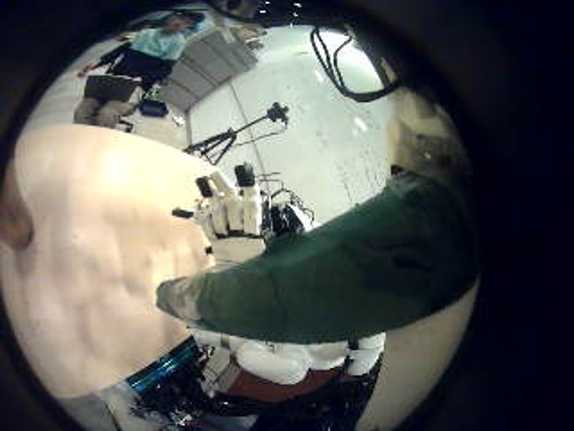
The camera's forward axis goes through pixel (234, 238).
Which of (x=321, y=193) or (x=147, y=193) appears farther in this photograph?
(x=321, y=193)

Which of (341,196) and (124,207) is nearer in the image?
(124,207)

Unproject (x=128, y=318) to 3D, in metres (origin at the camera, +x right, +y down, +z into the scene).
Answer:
(-0.289, 0.212, 0.258)

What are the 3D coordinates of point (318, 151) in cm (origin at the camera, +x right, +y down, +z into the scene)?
(63.6, -68.2, 82.3)

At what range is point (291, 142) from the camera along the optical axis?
91.4 cm

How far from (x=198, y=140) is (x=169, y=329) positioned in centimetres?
193.1

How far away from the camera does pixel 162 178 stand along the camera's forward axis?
0.44m

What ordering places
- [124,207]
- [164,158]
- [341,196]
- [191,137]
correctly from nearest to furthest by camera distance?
[124,207]
[164,158]
[341,196]
[191,137]

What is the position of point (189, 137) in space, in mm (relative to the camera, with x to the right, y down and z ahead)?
(-665, -1423, 1526)

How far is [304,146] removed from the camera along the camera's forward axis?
34.29 inches

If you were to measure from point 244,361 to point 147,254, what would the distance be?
40.8 centimetres

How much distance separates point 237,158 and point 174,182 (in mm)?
921

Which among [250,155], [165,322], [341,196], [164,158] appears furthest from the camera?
[250,155]

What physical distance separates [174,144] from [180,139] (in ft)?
0.57

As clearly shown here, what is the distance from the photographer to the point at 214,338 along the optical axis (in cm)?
42.8

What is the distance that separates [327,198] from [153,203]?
3.561 ft

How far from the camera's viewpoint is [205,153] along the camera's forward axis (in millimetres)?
886

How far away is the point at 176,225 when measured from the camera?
18.60 inches

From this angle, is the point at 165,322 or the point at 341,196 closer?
the point at 165,322

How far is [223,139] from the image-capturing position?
0.79m

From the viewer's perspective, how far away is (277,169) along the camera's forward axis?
1020 millimetres

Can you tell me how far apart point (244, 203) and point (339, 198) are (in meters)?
1.03

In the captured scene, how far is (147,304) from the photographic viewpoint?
32.0 cm
